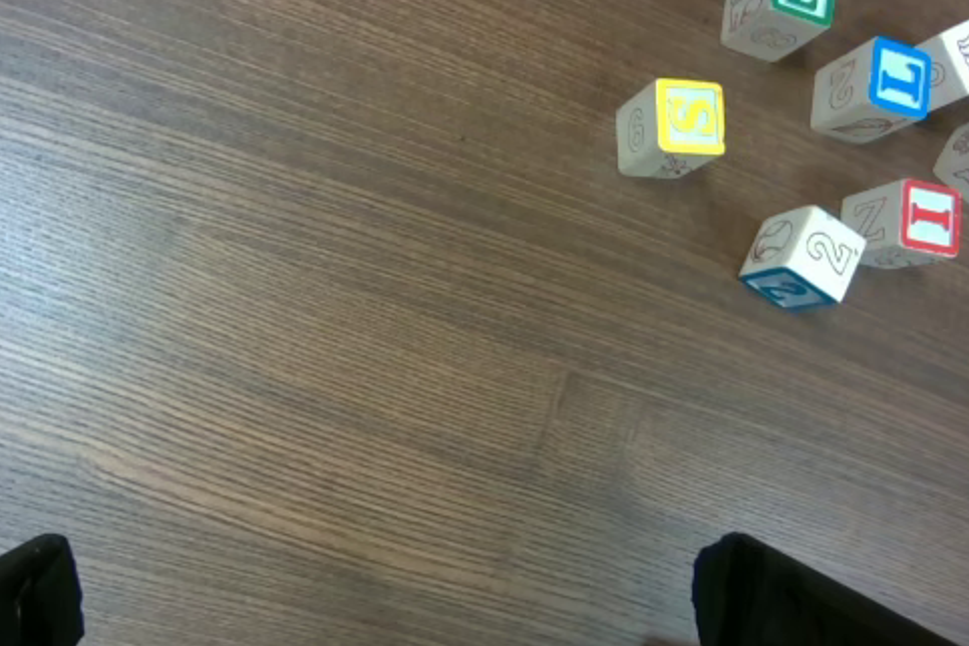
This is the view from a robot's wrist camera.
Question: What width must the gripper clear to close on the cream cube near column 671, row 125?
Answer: 0.041 metres

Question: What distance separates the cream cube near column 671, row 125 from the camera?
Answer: 0.253 metres

